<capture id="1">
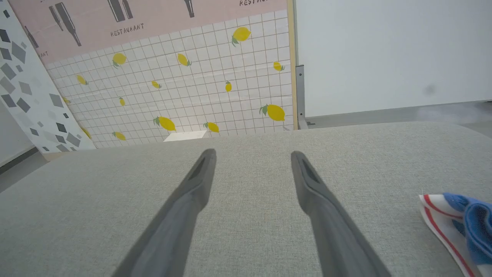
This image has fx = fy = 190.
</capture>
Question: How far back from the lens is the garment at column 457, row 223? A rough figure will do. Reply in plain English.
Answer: It's about 17 centimetres away.

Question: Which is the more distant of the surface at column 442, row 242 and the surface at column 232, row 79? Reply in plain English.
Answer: I'd go with the surface at column 232, row 79.

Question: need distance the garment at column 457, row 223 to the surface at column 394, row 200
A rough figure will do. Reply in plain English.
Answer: Roughly 6 centimetres.

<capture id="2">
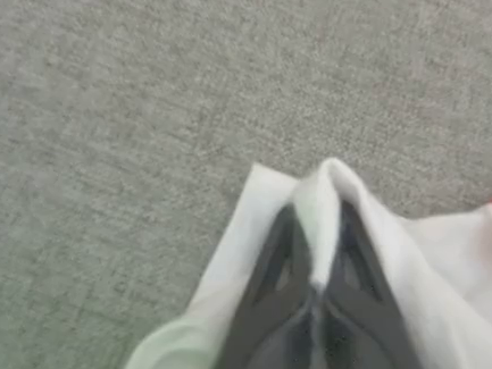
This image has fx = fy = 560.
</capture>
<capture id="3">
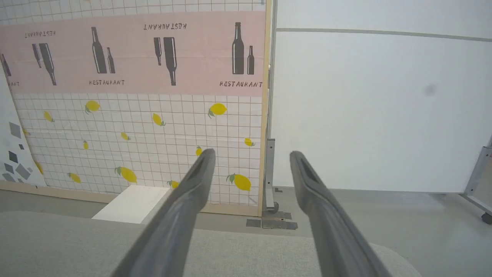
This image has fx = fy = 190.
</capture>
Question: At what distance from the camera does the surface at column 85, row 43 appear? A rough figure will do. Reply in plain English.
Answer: That's 77 centimetres.

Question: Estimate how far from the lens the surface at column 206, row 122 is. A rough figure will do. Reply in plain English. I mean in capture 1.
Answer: Around 100 centimetres.

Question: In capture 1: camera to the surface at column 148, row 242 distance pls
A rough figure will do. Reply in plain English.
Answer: Estimated at 6 centimetres.

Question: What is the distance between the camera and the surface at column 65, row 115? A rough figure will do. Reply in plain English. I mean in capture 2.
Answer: Estimated at 10 centimetres.

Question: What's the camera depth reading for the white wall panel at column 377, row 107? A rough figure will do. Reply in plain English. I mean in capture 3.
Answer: Close to 92 centimetres.

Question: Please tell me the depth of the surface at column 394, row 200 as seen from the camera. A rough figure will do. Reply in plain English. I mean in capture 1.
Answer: 22 centimetres or so.

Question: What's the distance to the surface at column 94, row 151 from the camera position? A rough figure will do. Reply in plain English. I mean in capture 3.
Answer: About 95 centimetres from the camera.

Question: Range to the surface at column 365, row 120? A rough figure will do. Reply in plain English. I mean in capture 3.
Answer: The camera is 94 centimetres from the surface at column 365, row 120.

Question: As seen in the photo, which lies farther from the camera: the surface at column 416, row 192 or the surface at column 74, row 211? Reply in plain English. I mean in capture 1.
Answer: The surface at column 74, row 211 is the farther one.

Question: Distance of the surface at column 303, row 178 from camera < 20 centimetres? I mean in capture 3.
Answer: yes

